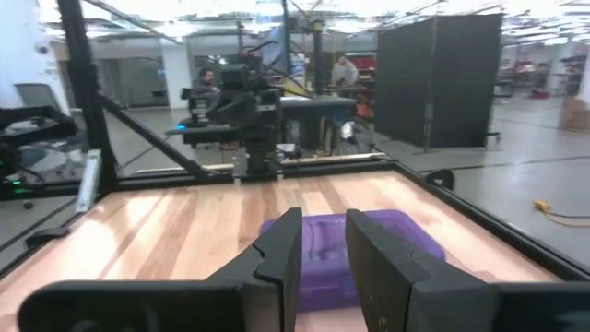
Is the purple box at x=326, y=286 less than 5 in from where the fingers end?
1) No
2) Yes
1
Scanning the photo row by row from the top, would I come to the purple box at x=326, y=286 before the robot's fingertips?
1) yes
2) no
2
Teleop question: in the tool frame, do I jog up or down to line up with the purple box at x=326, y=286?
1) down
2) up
1
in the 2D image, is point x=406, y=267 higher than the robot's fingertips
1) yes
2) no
2
